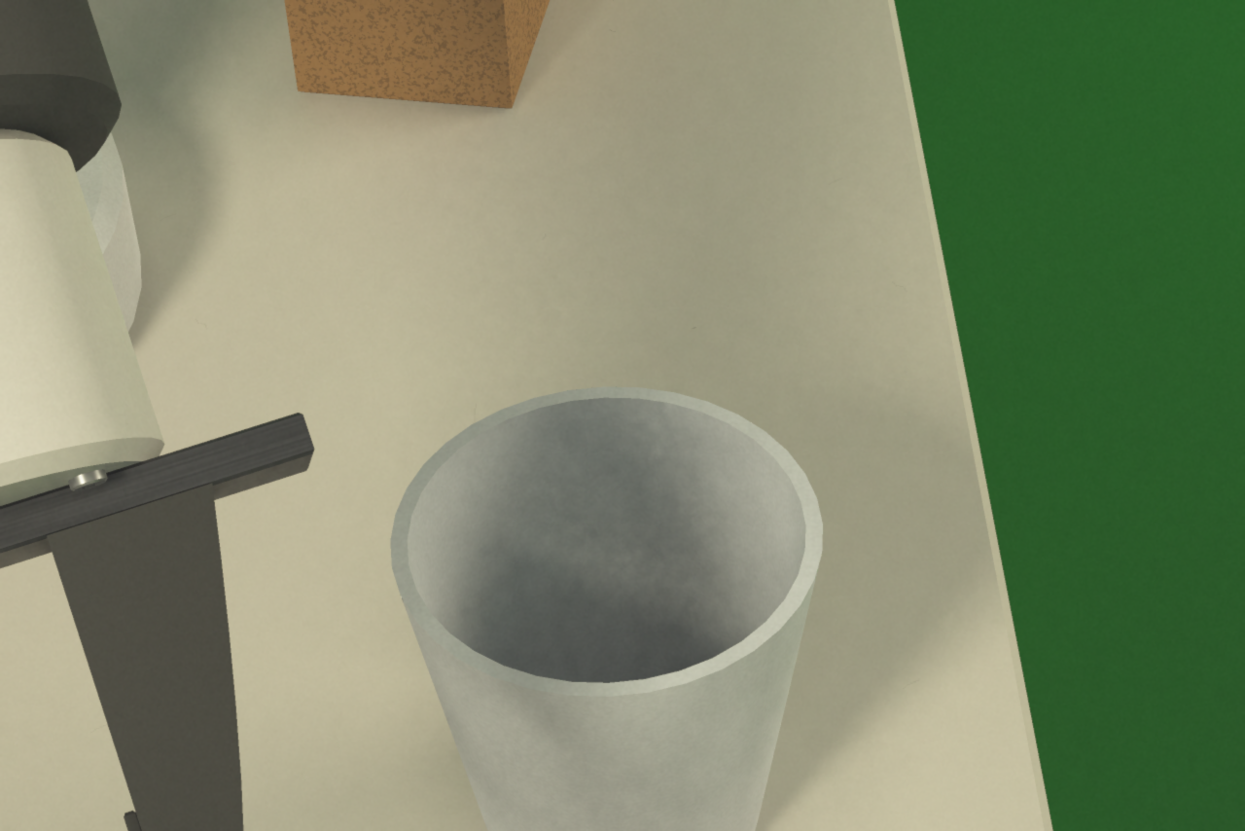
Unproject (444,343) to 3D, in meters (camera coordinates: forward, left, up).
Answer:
(0.642, 0.041, 0.017)

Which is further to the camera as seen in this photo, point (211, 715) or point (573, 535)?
point (573, 535)

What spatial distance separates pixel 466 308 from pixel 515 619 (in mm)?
133

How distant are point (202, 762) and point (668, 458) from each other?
171 mm

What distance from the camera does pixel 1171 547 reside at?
1.448 metres

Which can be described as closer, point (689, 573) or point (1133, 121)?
point (689, 573)

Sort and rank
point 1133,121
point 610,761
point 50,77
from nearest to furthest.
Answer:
point 50,77, point 610,761, point 1133,121

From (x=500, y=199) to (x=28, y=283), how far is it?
0.328m

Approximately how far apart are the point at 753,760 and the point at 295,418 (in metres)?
0.156

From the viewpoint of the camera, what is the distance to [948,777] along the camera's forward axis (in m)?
0.542

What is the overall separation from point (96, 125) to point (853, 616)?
0.795 ft

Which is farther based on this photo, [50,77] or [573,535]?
[573,535]

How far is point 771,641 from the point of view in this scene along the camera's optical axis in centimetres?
47.2

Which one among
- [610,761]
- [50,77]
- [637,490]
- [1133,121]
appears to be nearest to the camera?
[50,77]

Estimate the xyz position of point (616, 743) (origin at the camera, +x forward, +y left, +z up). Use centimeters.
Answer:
(47.3, 0.1, -5.6)

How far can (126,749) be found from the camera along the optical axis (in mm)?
364

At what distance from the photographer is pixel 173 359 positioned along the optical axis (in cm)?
64.1

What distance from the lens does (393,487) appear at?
60.7 centimetres

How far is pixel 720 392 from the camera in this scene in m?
0.626

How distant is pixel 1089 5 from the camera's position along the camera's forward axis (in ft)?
5.929

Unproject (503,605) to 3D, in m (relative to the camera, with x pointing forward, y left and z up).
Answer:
(0.531, 0.023, -0.036)

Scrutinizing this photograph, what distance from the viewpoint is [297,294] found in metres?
0.657
